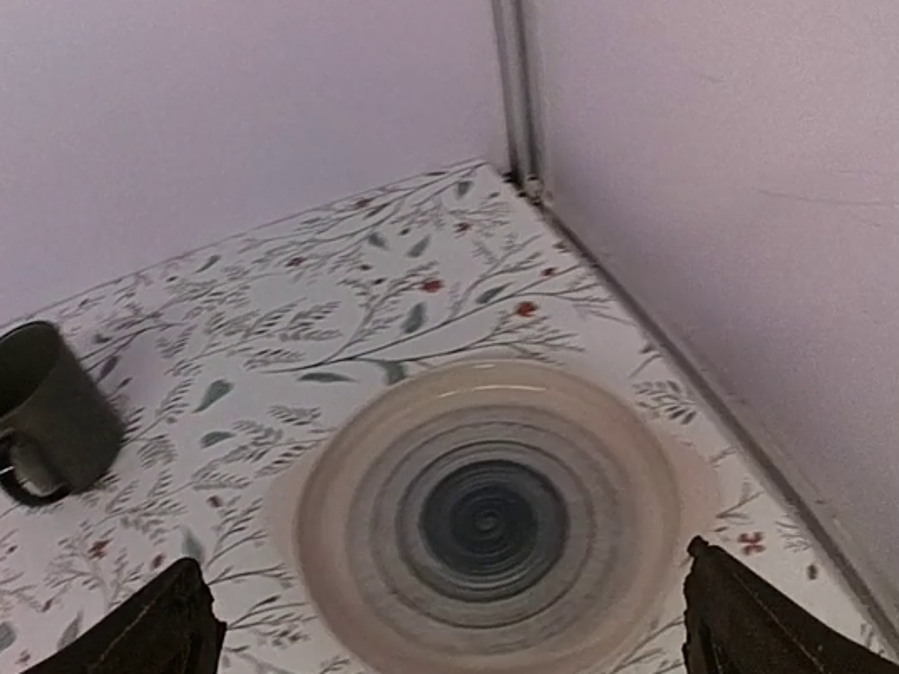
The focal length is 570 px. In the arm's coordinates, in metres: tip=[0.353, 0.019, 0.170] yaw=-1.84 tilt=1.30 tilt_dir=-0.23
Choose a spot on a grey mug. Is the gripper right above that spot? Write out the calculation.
Grey mug: at (30, 400)
Spot straight below the gripper: below the image
Offset right in the image ≈ -0.246 m
Offset up in the image ≈ 0.128 m
Image right, in the arm's axes = (cos(yaw), sin(yaw)) = (cos(-1.84), sin(-1.84)) = (-0.266, -0.964)
Image up, in the arm's axes = (-sin(yaw), cos(yaw)) = (0.964, -0.266)
Move = offset right × image right + offset up × image up = -0.246 × (-0.266, -0.964) + 0.128 × (0.964, -0.266) = (0.189, 0.203) m
Target = tip + move = (0.353, 0.019) + (0.189, 0.203) = (0.542, 0.222) m
Length of the move = √(0.189² + 0.203²) = 0.277 m
Lined up (within 0.02 m)? 0.277 ≥ 0.02, so no
